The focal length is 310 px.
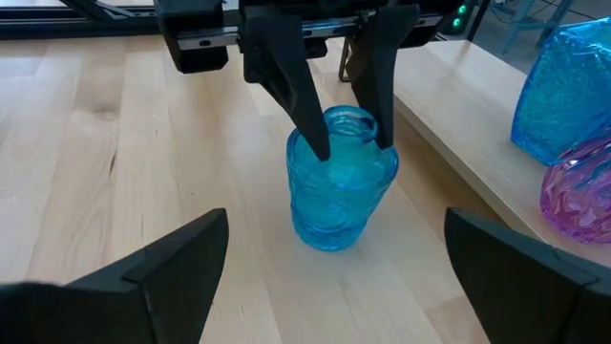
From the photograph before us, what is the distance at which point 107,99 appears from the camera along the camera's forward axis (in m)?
0.341

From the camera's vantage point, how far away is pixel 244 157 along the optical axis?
29.4 cm

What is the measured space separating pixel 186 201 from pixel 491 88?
1.122ft

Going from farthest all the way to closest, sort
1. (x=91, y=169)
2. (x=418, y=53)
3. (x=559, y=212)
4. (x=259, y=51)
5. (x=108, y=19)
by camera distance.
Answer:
(x=108, y=19)
(x=418, y=53)
(x=91, y=169)
(x=559, y=212)
(x=259, y=51)

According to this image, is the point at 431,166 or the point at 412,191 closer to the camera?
the point at 412,191

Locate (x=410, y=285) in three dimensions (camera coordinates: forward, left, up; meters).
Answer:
(0.216, -0.073, -0.078)

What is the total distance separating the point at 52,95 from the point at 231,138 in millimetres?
211

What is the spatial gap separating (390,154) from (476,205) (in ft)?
0.457

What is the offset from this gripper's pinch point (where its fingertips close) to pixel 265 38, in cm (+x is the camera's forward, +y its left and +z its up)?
(5.4, 3.1, 8.9)

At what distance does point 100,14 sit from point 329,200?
46.3cm

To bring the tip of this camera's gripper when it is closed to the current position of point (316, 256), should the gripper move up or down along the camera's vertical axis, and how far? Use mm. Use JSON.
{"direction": "down", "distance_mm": 42}

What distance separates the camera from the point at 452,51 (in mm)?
419

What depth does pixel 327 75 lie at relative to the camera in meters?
0.428

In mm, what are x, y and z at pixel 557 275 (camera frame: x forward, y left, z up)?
(64, -52, -21)

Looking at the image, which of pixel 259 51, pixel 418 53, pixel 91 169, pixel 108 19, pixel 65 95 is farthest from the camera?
pixel 108 19

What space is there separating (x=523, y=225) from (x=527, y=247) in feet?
0.541

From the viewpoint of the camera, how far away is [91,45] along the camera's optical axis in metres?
0.431

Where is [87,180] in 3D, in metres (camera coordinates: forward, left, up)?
(0.256, 0.181, -0.006)

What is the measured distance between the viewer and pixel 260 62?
0.186 m

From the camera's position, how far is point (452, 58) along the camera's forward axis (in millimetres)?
400

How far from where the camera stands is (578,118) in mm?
220

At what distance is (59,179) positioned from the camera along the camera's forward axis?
0.833ft

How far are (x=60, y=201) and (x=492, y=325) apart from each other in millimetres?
286

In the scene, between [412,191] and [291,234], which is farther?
[412,191]

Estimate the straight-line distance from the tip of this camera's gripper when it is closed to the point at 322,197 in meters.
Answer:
0.080

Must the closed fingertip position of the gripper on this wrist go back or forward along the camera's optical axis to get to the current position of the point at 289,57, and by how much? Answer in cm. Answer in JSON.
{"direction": "forward", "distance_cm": 5.8}
